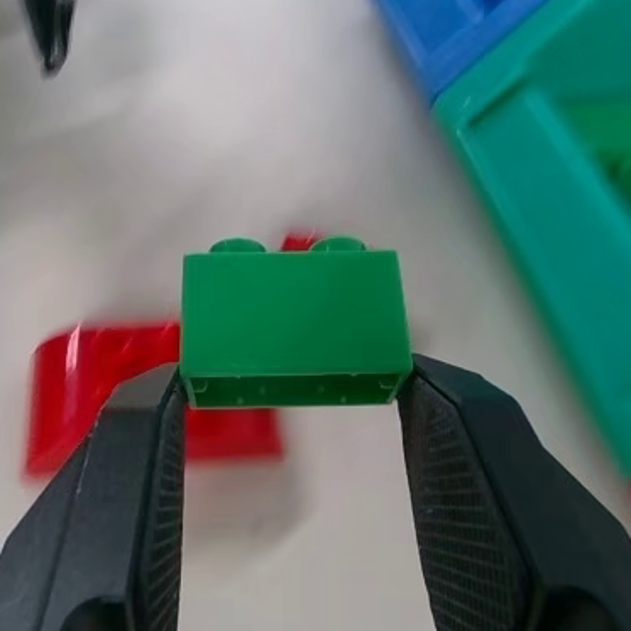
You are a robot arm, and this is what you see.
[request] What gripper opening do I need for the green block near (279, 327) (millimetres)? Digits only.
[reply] 31
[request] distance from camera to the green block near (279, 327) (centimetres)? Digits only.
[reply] 9.5
